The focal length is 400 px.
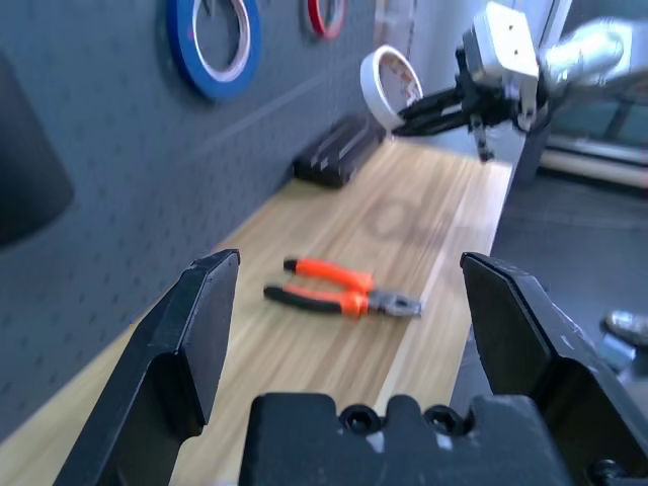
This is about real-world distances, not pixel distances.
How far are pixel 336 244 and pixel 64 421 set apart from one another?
307 mm

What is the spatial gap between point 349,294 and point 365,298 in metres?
0.015

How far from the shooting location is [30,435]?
300 millimetres

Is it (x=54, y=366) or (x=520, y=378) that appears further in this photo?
(x=54, y=366)

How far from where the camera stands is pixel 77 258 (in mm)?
308

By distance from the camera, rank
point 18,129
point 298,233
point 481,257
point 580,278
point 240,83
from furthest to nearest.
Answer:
point 580,278 > point 298,233 > point 240,83 > point 18,129 > point 481,257

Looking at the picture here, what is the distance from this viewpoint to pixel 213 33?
1.210 feet

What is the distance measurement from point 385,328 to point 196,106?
10.86 inches

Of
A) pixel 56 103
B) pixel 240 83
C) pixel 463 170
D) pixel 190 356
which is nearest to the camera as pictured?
pixel 190 356

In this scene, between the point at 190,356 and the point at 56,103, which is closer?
the point at 190,356

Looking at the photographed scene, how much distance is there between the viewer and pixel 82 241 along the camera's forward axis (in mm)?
309

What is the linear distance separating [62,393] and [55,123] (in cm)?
21.5

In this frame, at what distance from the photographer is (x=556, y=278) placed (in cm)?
128.4

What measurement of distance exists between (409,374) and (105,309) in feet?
0.880

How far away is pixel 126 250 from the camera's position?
349mm

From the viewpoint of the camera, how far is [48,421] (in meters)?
0.308

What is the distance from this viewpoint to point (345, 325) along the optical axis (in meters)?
0.382

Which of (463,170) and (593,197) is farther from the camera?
(593,197)

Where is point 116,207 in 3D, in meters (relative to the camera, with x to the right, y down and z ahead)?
(-0.167, -0.031, 0.328)

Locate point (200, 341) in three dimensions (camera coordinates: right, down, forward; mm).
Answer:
(-27, 22, 92)

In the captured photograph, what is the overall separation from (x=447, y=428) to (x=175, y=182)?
1.203ft

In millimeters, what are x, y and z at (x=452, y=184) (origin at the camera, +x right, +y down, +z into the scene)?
(195, -88, 591)

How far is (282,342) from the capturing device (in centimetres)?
36.6
